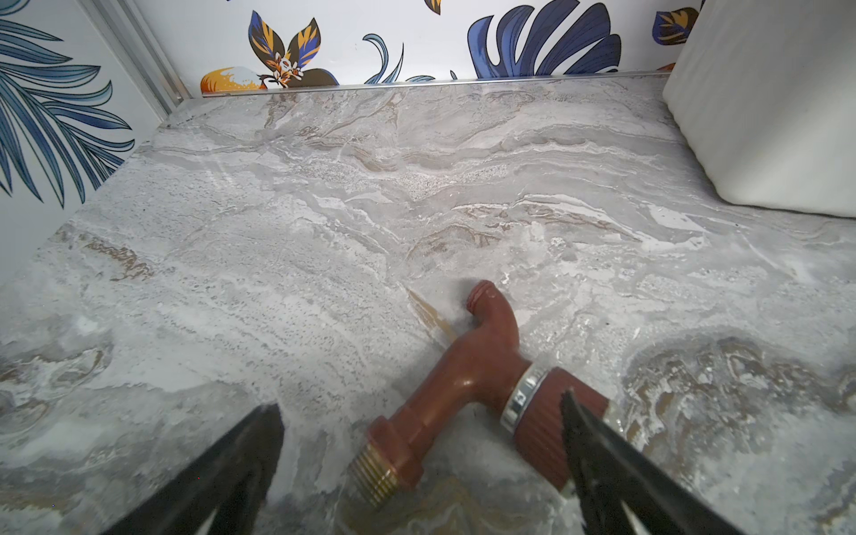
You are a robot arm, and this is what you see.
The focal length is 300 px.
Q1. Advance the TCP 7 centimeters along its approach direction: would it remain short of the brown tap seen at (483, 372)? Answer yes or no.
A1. No.

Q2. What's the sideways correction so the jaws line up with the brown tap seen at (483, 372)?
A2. Right by 2.8 centimeters.

